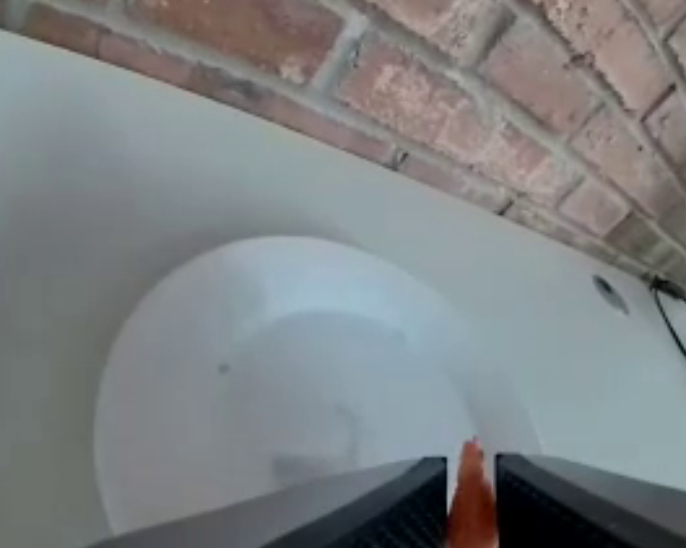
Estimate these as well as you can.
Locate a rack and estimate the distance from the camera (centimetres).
I'd need a view that shows the rack, and this one doesn't.
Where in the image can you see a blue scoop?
I'd need a view that shows the blue scoop, and this one doesn't.
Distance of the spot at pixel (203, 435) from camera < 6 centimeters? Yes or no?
no
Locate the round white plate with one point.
(266, 388)
